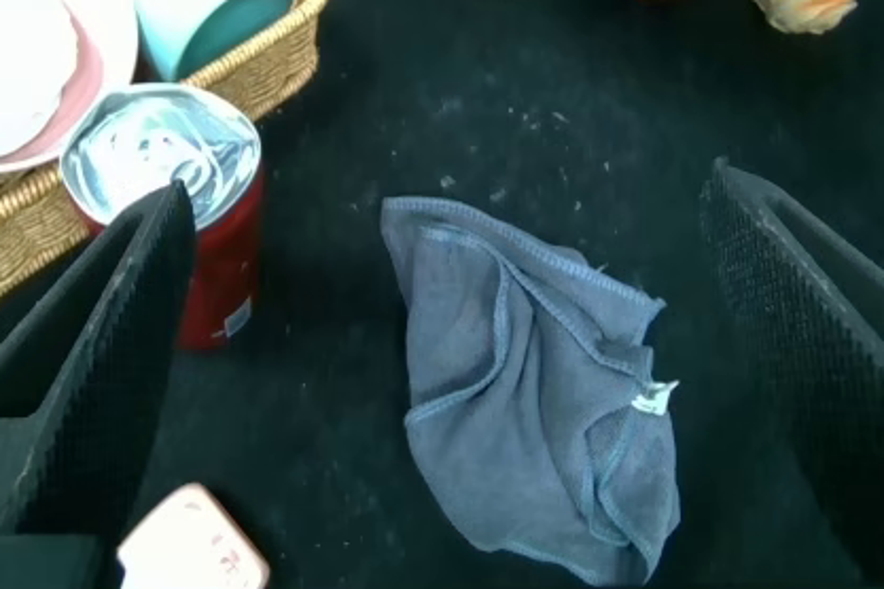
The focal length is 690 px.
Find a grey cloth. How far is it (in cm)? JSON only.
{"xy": [539, 431], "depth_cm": 30.6}
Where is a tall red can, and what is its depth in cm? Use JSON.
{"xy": [157, 134], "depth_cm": 20.7}
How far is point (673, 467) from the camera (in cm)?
31.6
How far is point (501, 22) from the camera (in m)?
0.432
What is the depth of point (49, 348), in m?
0.079
